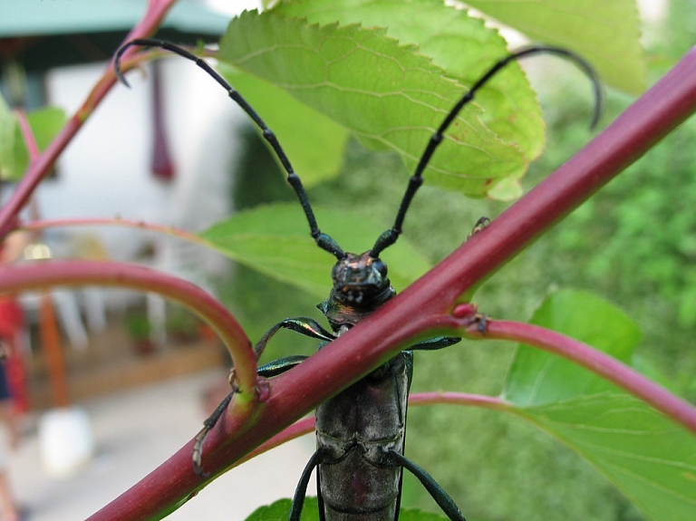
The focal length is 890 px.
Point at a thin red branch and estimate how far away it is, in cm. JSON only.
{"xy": [116, 223], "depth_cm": 8.9}
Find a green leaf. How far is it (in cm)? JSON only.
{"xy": [377, 95], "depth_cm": 6.6}
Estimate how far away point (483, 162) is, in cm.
6.8
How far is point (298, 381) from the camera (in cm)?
5.6
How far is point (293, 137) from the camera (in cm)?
11.0
